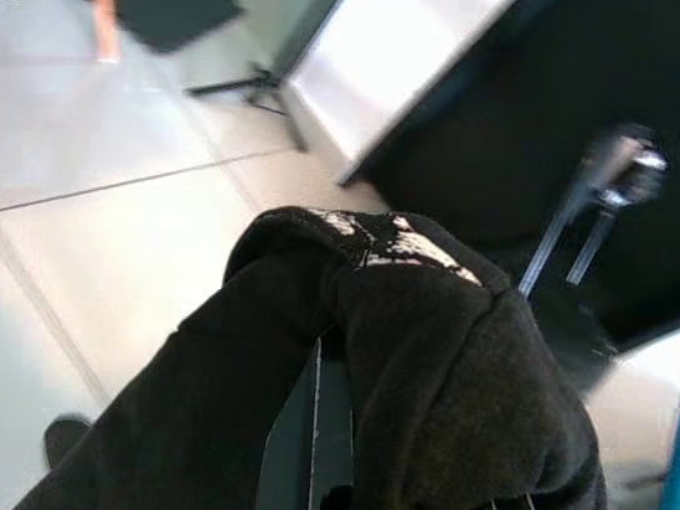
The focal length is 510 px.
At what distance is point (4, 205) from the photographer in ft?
3.061

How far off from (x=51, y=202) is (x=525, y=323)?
1.077 m

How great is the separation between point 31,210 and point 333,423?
1052mm

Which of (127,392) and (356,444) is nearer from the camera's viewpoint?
(356,444)

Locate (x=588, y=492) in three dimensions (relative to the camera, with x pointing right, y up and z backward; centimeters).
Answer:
(3.7, -3.6, -7.7)

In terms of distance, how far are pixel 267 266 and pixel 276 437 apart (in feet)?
0.198

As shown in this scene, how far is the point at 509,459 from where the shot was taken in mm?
64

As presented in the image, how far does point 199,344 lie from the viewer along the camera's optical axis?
12.7cm

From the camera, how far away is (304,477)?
0.215 ft

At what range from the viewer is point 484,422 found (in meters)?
0.066

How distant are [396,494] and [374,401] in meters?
0.013

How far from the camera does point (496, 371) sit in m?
0.070

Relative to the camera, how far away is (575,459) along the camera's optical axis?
0.231 ft

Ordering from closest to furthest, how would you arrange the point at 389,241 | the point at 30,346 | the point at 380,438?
1. the point at 380,438
2. the point at 389,241
3. the point at 30,346

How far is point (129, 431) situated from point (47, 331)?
86.1 centimetres

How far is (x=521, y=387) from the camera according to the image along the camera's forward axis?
0.226ft

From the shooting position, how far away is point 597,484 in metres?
0.081

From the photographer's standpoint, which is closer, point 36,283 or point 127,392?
point 127,392

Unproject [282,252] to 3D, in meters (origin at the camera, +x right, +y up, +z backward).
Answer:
(-0.015, 0.000, -0.131)

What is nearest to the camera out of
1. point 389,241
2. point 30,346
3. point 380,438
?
point 380,438

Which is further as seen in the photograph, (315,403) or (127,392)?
(127,392)

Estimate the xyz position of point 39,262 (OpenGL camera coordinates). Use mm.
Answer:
(-529, -14, -911)

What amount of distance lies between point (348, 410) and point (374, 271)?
0.081ft
